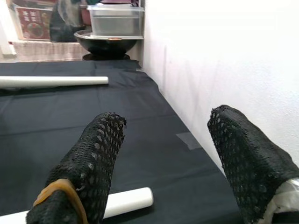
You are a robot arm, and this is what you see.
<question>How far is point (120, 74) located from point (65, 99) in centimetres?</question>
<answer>27.8 cm</answer>
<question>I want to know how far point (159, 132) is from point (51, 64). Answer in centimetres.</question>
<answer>66.5 cm</answer>
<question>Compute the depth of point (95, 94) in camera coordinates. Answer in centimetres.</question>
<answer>61.0 cm</answer>
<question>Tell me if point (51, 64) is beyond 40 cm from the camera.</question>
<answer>Yes</answer>
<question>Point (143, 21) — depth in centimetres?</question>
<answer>93.6 cm</answer>
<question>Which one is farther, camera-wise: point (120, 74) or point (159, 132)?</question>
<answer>Point (120, 74)</answer>
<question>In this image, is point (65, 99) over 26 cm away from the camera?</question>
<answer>Yes</answer>
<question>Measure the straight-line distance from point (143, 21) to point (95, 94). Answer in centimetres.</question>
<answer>52.8 cm</answer>
